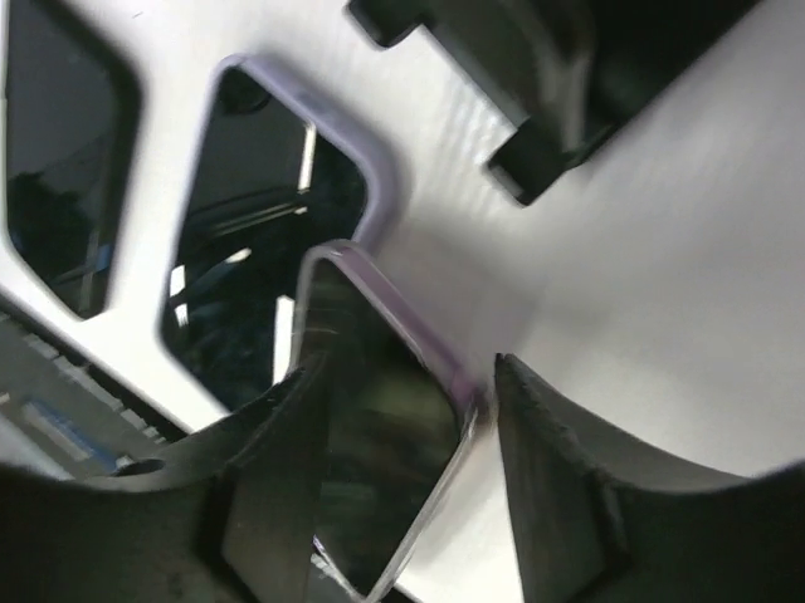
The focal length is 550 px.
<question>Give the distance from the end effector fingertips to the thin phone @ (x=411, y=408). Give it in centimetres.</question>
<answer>Around 1.9 cm</answer>
